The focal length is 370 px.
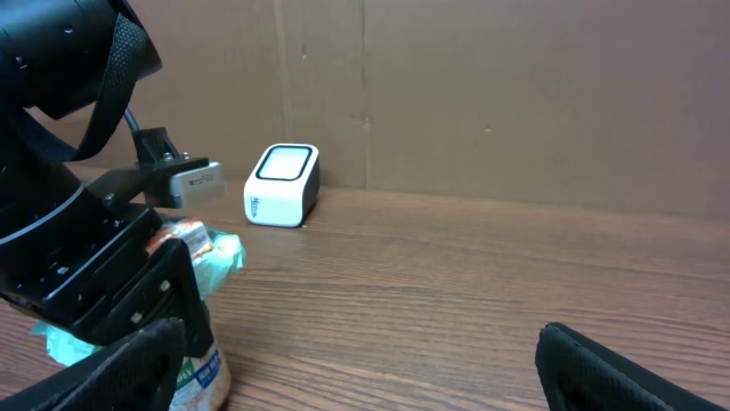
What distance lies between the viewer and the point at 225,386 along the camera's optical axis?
27.4 centimetres

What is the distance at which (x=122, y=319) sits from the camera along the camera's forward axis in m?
0.182

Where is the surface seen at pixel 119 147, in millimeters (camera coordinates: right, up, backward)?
(-512, 118, -774)

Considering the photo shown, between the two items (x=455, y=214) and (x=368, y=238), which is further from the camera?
(x=455, y=214)

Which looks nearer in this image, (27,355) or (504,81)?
(27,355)

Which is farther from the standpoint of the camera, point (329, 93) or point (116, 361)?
point (329, 93)

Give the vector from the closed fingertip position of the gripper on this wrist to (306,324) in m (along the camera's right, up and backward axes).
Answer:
(-0.053, -0.082, -0.262)

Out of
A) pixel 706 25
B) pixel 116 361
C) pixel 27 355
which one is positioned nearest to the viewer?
pixel 116 361

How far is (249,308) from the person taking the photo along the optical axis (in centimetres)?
37.9

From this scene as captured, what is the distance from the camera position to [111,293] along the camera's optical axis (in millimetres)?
181

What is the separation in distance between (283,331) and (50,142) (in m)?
0.243

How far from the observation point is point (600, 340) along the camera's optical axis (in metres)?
0.329

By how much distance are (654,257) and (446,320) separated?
0.293 meters

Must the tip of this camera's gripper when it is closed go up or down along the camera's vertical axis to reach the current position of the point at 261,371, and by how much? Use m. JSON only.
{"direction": "down", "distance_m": 0.105}

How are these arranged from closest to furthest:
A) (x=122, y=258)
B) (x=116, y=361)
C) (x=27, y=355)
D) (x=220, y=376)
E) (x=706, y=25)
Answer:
(x=116, y=361) → (x=122, y=258) → (x=220, y=376) → (x=27, y=355) → (x=706, y=25)

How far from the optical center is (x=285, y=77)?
613 mm

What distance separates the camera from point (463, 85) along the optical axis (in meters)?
0.545

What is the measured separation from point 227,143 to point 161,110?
0.148m

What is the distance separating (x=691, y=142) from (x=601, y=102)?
13.0 centimetres

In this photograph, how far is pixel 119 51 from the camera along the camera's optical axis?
0.168 m

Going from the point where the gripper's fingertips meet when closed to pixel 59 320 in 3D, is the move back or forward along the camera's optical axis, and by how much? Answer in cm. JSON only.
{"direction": "forward", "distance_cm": 7.0}

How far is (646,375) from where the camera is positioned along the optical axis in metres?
0.065

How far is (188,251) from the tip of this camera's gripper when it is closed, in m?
0.164

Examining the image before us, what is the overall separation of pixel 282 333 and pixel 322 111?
38.9 cm

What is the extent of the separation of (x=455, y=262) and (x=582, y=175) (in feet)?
0.873

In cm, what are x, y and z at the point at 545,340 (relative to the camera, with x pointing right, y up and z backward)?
(4.5, -3.4, -9.1)

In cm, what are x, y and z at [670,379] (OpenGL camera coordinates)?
(24.6, -14.0, -29.3)
